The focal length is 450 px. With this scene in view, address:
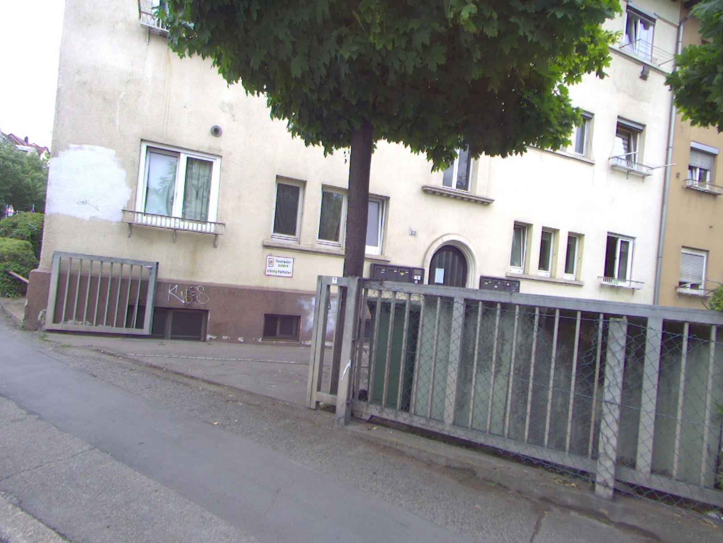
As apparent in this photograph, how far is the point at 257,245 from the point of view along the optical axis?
793cm

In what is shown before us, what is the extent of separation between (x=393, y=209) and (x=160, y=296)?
4.48 metres

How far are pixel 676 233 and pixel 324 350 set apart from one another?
10755mm

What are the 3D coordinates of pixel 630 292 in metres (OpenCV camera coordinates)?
(7.21, 0.54, 11.64)

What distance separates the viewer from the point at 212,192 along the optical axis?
7701mm

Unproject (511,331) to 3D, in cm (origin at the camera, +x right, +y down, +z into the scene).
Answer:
(114, 43, 334)

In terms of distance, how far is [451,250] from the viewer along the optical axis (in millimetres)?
9573

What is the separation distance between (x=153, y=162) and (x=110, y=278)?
1.95 meters

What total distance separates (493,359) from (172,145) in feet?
20.6

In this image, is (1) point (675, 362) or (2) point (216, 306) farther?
(2) point (216, 306)

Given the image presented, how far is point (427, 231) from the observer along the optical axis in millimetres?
9221

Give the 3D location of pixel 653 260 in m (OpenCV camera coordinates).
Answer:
(8.09, -0.29, 11.99)

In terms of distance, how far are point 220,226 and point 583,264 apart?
8.66m

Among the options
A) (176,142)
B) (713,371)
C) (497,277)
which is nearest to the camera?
(713,371)

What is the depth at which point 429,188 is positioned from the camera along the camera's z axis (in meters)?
9.08

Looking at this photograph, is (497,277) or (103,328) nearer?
(103,328)

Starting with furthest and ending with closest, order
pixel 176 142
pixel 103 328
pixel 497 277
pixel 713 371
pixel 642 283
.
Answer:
pixel 642 283
pixel 497 277
pixel 176 142
pixel 103 328
pixel 713 371

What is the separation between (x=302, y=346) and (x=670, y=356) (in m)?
6.23

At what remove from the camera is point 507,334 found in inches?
131

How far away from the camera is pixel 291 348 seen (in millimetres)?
7986

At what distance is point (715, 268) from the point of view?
12842mm

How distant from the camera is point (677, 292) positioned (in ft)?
40.4

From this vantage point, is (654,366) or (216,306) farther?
(216,306)
